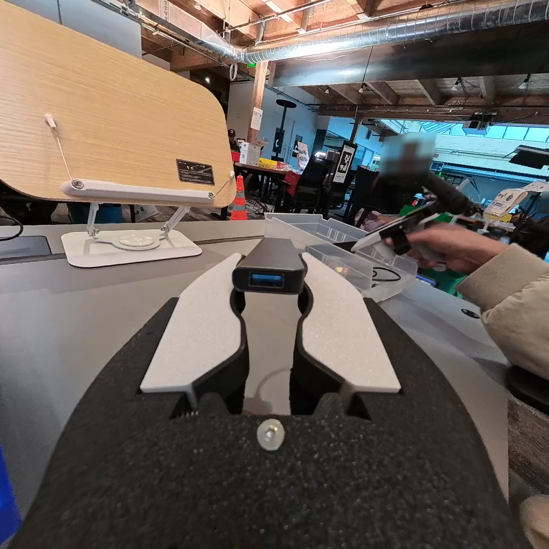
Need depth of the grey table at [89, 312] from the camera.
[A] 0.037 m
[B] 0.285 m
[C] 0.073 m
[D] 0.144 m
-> [B]
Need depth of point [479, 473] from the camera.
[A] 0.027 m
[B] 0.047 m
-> [B]
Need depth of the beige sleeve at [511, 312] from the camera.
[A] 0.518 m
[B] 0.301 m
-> [B]
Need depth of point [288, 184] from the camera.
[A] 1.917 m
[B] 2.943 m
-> [B]
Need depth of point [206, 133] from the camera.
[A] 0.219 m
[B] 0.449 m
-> [B]
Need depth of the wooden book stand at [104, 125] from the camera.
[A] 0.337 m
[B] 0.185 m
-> [A]
